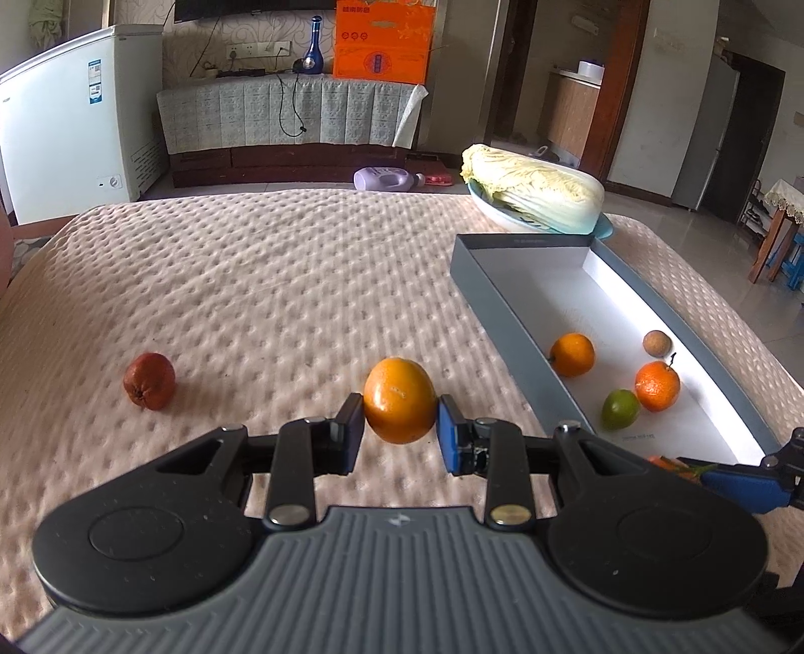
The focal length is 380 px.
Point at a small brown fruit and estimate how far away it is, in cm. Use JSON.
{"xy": [657, 343], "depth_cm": 27.1}
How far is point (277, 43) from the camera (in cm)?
146.8
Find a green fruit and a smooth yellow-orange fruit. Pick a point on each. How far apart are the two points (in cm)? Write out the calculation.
Green fruit: pixel (619, 409), depth: about 20.8 cm
Smooth yellow-orange fruit: pixel (400, 406), depth: about 13.6 cm
Gap in the image plane: about 14.4 cm
Depth gap = 20.8 - 13.6 = 7.2 cm
Distance = sqrt(gap in the image plane^2 + depth gap^2) = sqrt(14.4^2 + 7.2^2) = 16.1 cm
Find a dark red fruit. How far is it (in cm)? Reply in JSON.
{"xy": [149, 380], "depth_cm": 18.2}
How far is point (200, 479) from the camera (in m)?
0.065
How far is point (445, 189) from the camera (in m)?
1.765
